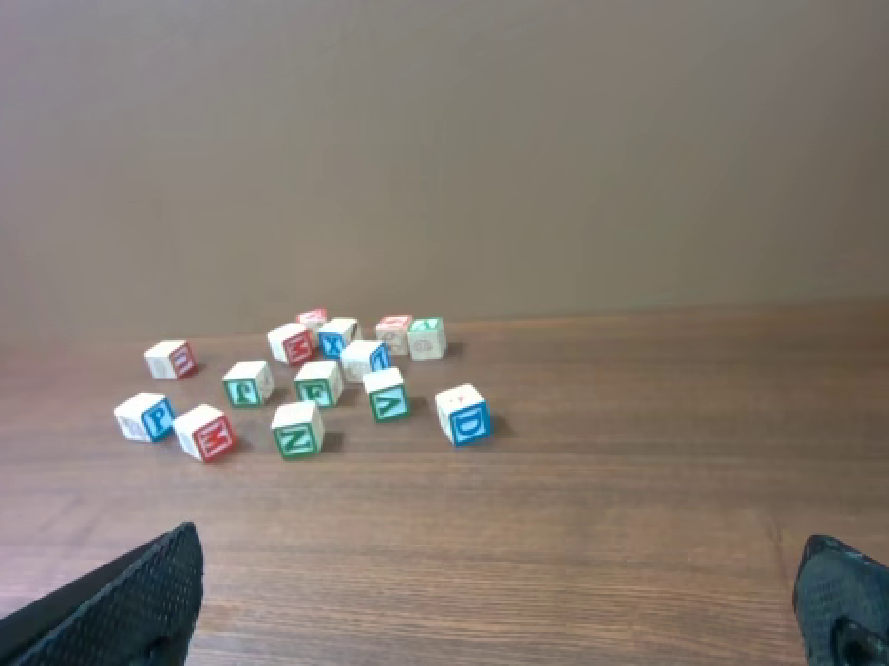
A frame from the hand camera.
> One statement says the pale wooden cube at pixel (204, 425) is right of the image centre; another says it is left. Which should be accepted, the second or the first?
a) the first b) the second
b
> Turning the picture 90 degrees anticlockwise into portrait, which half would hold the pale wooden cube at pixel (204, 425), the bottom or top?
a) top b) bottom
b
